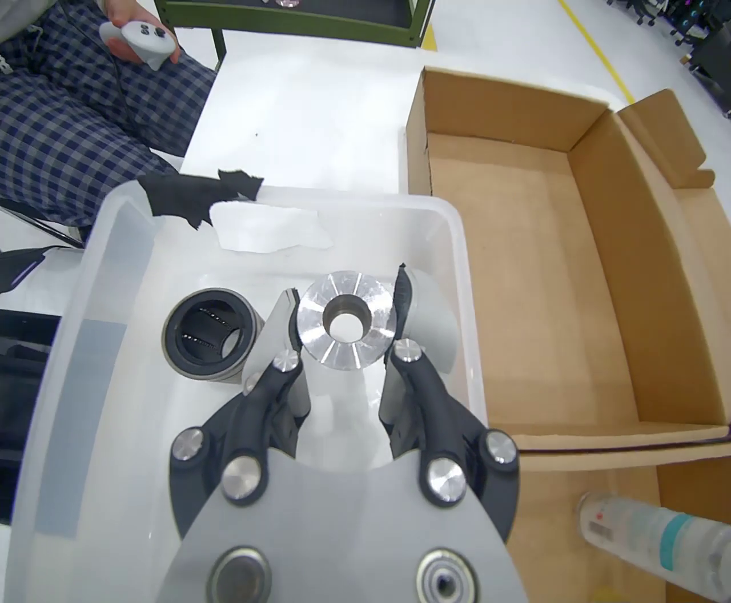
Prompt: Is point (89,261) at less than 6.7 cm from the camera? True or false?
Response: false

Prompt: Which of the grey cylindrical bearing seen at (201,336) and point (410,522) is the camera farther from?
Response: the grey cylindrical bearing seen at (201,336)

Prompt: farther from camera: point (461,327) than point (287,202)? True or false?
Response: false

